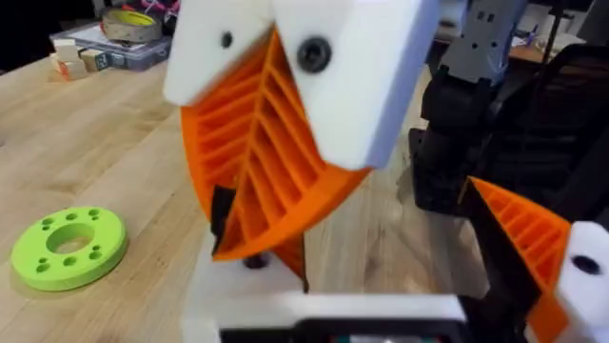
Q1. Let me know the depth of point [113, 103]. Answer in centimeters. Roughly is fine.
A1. Somewhere near 56 centimeters.

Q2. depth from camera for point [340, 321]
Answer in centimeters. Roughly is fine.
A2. That's 8 centimeters.

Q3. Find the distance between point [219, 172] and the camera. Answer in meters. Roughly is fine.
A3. Estimated at 0.15 meters.

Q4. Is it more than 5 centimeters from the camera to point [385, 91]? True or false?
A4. True.

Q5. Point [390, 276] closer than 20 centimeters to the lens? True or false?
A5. False.

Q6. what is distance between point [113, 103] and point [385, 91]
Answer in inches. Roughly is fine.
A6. approx 22 inches

